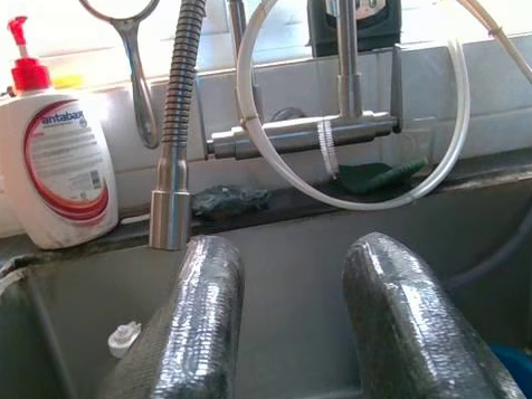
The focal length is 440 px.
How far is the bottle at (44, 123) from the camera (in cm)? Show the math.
Real span ≈ 19.4 cm
Opposite edges: (15, 18), (77, 244)
Span in the image = √((77 − 15)² + (244 − 18)²) = 234 px
Depth = focal length × real span ÷ span in the image = 440 × 19.4 ÷ 234 = 36.5 cm
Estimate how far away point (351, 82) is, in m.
0.411
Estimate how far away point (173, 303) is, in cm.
7.2
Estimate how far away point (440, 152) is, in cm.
47.0
